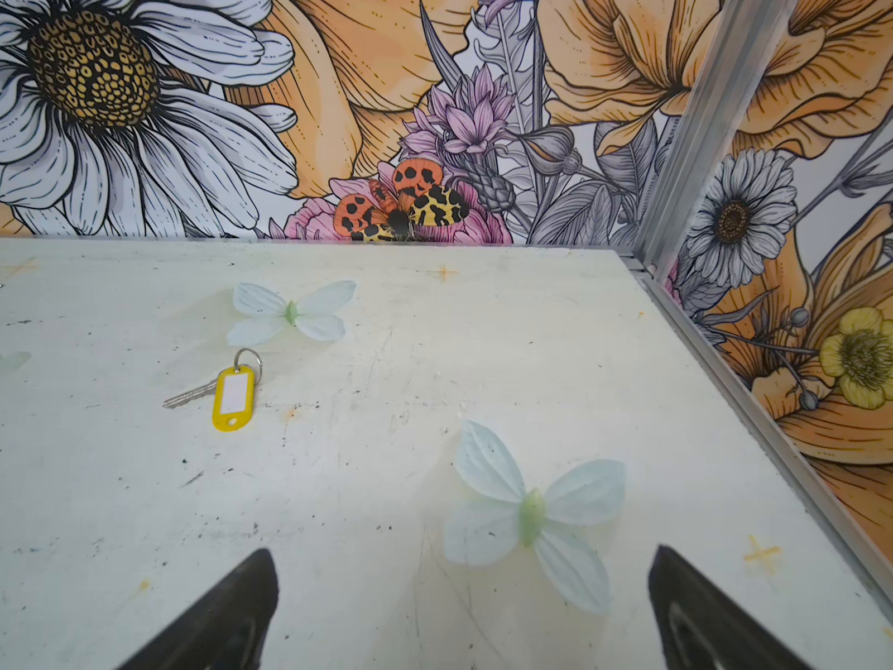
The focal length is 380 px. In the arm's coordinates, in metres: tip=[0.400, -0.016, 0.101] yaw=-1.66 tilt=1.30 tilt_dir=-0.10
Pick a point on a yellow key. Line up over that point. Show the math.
Yellow key: at (233, 395)
Spot straight below the gripper: (445, 662)
Gap right in the picture ≈ -0.143 m
Gap up in the picture ≈ 0.133 m
Picture right, in the arm's axes = (cos(yaw), sin(yaw)) = (cos(-1.66), sin(-1.66)) = (-0.089, -0.996)
Picture up, in the arm's axes = (-sin(yaw), cos(yaw)) = (0.996, -0.089)
Move = gap right × picture right + gap up × picture up = -0.143 × (-0.089, -0.996) + 0.133 × (0.996, -0.089) = (0.145, 0.131) m
Goal = tip + move = (0.400, -0.016) + (0.145, 0.131) = (0.545, 0.115) m
Length of the move = √(0.145² + 0.131²) = 0.195 m
Lined up already (within 0.02 m)? 0.195 ≥ 0.02, so no
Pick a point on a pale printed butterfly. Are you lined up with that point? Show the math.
Pale printed butterfly: at (290, 310)
Spot straight below the gripper: (445, 662)
Gap right in the picture ≈ -0.137 m
Gap up in the picture ≈ 0.226 m
Picture right, in the arm's axes = (cos(yaw), sin(yaw)) = (cos(-1.66), sin(-1.66)) = (-0.089, -0.996)
Picture up, in the arm's axes = (-sin(yaw), cos(yaw)) = (0.996, -0.089)
Move = gap right × picture right + gap up × picture up = -0.137 × (-0.089, -0.996) + 0.226 × (0.996, -0.089) = (0.237, 0.116) m
Goal = tip + move = (0.400, -0.016) + (0.237, 0.116) = (0.637, 0.100) m
Length of the move = √(0.237² + 0.116²) = 0.264 m
Lined up (within 0.02 m)? 0.264 ≥ 0.02, so no
